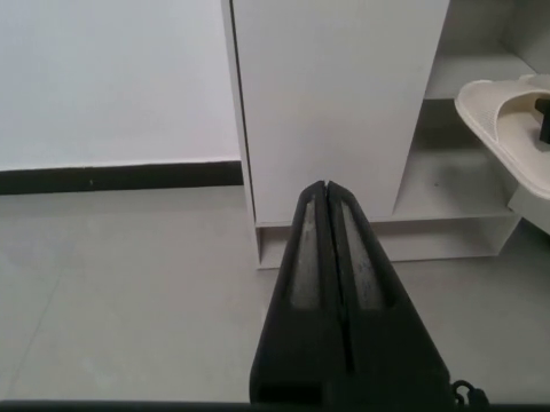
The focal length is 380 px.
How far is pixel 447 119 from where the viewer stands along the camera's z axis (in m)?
0.738

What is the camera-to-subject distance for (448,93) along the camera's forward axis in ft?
1.685

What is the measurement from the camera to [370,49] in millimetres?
421

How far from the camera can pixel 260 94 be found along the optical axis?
45.3cm

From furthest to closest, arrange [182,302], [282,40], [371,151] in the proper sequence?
[182,302] > [371,151] > [282,40]

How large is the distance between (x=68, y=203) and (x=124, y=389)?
442 millimetres

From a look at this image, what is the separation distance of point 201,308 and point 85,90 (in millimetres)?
457

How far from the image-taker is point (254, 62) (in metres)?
0.425

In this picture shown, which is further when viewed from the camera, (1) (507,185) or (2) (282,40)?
(1) (507,185)

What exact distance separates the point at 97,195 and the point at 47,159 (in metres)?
0.120

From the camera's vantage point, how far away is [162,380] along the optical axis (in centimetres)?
58.9

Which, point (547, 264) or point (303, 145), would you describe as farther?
point (547, 264)

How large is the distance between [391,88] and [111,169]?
0.617 m

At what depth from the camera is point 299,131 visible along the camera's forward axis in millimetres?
493

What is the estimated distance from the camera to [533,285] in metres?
0.691

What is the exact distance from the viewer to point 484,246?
0.740 meters

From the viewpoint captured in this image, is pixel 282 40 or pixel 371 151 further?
pixel 371 151

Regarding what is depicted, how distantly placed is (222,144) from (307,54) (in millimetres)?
404

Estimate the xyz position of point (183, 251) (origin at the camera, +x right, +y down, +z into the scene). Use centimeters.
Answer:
(-18.4, 9.1, 74.8)

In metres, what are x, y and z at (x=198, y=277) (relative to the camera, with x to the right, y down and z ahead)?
(-0.146, 0.136, 0.709)

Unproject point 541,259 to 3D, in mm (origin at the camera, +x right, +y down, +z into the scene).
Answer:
(547, 110, 727)

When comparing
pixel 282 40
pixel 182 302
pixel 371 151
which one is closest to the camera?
pixel 282 40

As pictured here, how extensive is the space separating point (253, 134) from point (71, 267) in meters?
0.486
